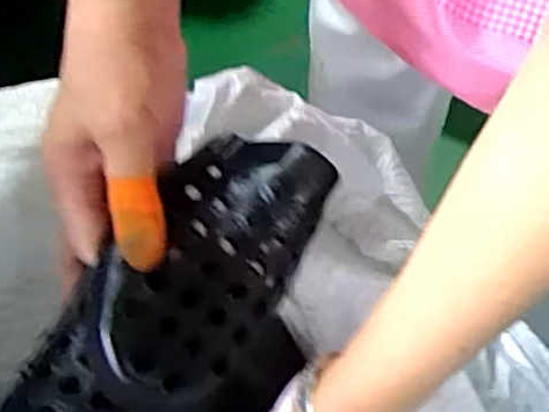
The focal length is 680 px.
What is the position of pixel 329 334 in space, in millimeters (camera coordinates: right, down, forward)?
(35, 79, 413)

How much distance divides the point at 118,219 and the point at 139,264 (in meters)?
0.02

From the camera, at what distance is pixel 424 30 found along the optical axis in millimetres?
448

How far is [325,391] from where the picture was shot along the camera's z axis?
31.8 cm

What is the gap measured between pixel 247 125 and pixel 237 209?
12.1 centimetres

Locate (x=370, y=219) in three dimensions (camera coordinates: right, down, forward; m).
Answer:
(0.075, 0.011, 0.517)

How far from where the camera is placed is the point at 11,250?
454 millimetres

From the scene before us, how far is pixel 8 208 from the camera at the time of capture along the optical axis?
46.1 centimetres

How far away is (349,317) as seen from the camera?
41.7 centimetres

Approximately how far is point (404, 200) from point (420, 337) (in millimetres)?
255

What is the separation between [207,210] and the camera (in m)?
0.34

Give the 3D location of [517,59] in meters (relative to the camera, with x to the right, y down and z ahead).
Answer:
(0.154, -0.093, 0.413)

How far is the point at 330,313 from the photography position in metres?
0.42

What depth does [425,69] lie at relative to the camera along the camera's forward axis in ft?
1.54

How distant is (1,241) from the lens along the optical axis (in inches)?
17.90

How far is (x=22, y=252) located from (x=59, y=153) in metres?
0.15
